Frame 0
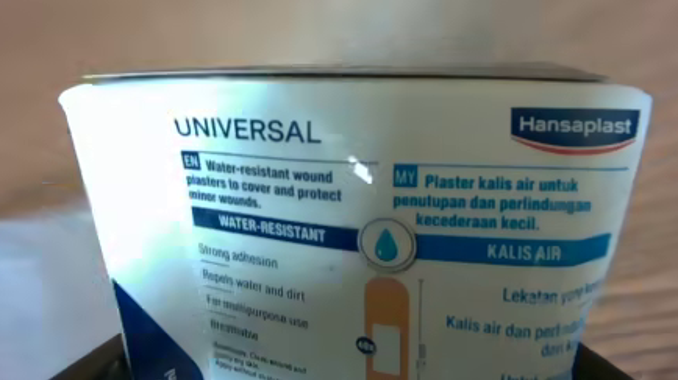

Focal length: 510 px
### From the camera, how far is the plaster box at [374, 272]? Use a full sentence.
From the lens, the plaster box at [374, 272] is about 2.8 in away.

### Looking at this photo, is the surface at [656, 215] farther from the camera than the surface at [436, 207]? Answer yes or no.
Yes.

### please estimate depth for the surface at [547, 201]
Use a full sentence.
Along the camera's viewing axis, the surface at [547, 201] is 2.5 in out.

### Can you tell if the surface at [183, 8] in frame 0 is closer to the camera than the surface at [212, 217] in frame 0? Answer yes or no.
No.

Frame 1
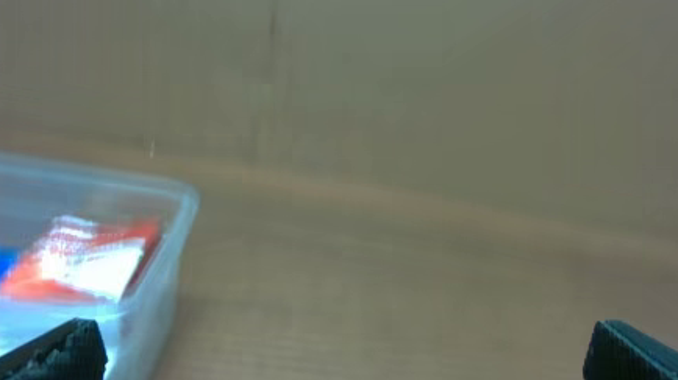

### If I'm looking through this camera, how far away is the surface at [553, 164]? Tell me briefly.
The depth of the surface at [553, 164] is 25.2 in.

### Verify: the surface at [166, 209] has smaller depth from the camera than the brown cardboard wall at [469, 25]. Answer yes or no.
Yes.

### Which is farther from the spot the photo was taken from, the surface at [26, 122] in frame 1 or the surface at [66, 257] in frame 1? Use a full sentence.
Between the surface at [66, 257] in frame 1 and the surface at [26, 122] in frame 1, the one that lies farther from the camera is the surface at [26, 122] in frame 1.

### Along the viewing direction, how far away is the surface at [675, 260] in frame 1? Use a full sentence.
Seen from the camera, the surface at [675, 260] in frame 1 lies at a depth of 23.7 in.

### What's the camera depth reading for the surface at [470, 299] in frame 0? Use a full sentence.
As far as I can tell, the surface at [470, 299] in frame 0 is 2.7 in from the camera.

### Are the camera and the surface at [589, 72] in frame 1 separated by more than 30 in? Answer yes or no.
No.

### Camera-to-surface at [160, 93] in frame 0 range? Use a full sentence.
The surface at [160, 93] in frame 0 lies at roughly 2.7 in from the camera.

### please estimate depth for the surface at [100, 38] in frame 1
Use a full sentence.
The z-distance from the camera to the surface at [100, 38] in frame 1 is 23.7 in.

